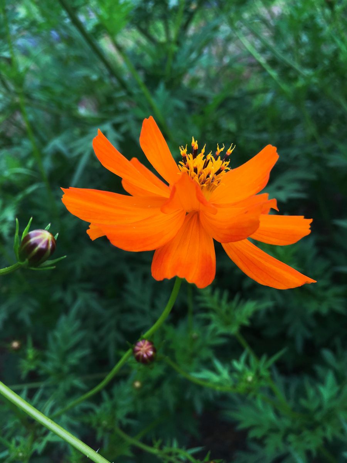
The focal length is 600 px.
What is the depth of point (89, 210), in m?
0.130
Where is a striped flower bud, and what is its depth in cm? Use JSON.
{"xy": [37, 247], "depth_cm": 12.9}
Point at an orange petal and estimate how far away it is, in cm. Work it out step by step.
Position in the image: (124, 217)
Edges: (62, 201), (176, 232)
Size in pixels = sqrt((176 - 62)**2 + (232 - 201)**2) = 118 px
Real size ~ 2.6 cm
Distance from the camera = focal length * real size / size in pixels = 600 * 2.6 / 118 = 13.2 cm
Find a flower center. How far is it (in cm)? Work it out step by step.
Position in the image: (205, 164)
Edges: (180, 160), (229, 169)
Size in pixels = sqrt((229 - 180)**2 + (169 - 160)**2) = 50 px
Real size ~ 1.3 cm
Distance from the camera = focal length * real size / size in pixels = 600 * 1.3 / 50 = 15.6 cm
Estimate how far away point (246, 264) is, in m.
0.129
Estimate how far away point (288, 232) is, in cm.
12.9
